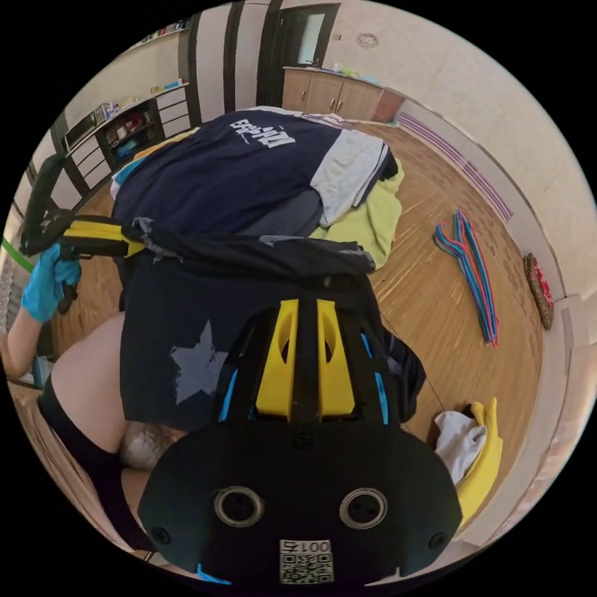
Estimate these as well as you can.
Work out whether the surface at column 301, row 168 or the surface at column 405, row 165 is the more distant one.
Looks like the surface at column 405, row 165.
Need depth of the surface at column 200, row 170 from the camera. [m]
I'd estimate 0.240 meters.
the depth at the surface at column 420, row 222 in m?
It's 0.372 meters away.
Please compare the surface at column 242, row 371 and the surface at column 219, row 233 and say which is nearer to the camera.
The surface at column 242, row 371.
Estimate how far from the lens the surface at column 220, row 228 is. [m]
0.229 meters.
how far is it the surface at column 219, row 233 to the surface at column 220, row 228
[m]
My estimate is 0.008 meters.
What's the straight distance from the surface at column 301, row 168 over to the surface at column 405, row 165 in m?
The distance is about 0.632 meters.
